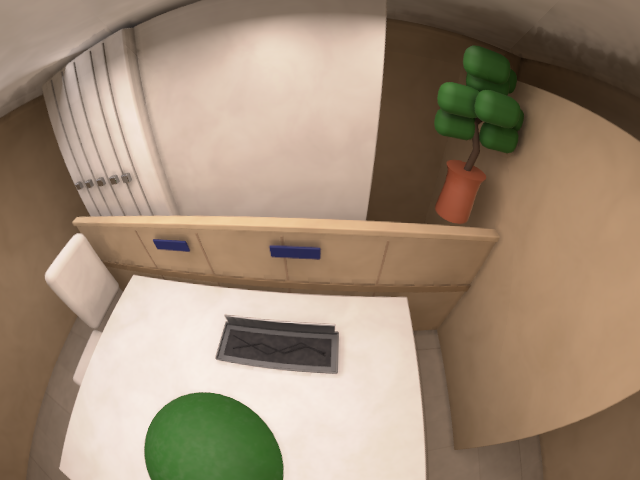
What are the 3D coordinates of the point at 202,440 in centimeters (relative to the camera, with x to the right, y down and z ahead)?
(-55.2, 94.2, 79.0)

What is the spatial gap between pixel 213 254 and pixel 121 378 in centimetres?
116.9

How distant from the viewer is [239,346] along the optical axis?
4.548 ft

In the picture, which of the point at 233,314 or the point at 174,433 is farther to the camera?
the point at 233,314

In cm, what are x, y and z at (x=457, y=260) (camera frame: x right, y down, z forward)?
(96.5, 14.4, 154.0)

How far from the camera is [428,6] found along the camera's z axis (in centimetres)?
103.0

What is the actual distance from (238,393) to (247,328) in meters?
0.45

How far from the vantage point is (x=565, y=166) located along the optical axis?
73.4cm

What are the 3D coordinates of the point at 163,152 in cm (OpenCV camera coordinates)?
(-111.1, -62.1, 142.7)

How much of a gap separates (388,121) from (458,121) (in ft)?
5.03

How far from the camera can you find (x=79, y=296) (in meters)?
1.32

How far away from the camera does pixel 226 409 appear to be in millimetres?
1019

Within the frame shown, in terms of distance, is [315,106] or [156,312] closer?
[315,106]

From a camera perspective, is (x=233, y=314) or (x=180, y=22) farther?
(x=233, y=314)

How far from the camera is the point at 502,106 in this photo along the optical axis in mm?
843

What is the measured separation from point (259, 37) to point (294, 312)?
5.540 ft

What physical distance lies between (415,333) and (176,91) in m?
2.84

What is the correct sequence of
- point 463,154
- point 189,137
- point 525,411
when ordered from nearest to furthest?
1. point 525,411
2. point 189,137
3. point 463,154

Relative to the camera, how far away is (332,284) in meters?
1.75

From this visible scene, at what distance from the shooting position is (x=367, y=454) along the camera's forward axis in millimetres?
923

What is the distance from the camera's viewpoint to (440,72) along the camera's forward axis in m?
2.01

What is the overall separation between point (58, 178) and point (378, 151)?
4.13 meters

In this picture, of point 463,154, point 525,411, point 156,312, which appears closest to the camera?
point 525,411
